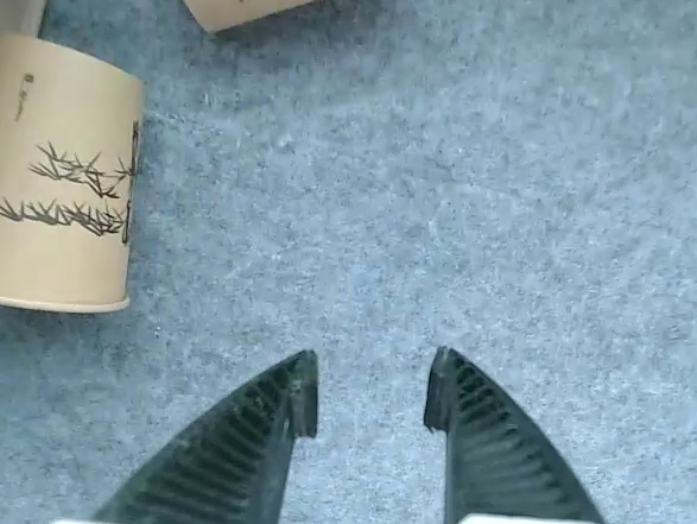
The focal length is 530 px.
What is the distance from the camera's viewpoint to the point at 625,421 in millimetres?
285

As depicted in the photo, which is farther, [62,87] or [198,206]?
[198,206]

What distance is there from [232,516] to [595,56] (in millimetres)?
259

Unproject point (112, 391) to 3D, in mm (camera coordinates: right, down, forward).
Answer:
(-114, 62, 259)

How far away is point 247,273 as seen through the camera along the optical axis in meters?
0.257

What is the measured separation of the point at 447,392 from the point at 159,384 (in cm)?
19.0

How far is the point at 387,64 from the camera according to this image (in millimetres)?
247

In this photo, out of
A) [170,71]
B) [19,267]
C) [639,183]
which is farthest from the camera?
[639,183]

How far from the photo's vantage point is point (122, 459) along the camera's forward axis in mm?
265

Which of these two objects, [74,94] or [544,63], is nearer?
[74,94]

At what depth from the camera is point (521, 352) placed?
0.274 m

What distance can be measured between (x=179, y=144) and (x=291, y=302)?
0.292ft

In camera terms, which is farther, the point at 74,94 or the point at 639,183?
the point at 639,183

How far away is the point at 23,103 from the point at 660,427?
33.0cm

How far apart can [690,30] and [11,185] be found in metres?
0.300

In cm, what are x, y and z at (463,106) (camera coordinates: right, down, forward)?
(5.4, -7.3, 25.3)

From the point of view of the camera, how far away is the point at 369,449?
0.275 metres

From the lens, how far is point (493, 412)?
0.344ft

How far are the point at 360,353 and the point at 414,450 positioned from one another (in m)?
0.060

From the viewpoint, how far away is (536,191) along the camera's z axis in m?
0.262

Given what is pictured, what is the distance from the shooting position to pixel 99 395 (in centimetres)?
25.8

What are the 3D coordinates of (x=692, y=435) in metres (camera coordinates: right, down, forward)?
(0.188, 0.095, 0.290)

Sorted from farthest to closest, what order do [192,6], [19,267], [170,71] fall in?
[170,71], [192,6], [19,267]
